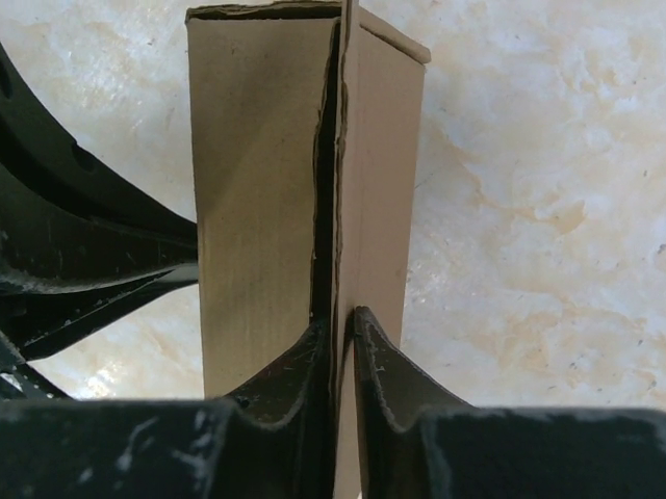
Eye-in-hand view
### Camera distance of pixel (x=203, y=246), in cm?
14.4 cm

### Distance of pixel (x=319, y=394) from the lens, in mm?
78 mm

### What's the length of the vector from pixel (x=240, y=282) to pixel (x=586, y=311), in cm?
20.8 cm

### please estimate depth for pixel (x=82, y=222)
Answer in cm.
11.1 cm

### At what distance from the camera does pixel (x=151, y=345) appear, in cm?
26.8 cm

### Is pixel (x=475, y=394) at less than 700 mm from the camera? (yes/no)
yes

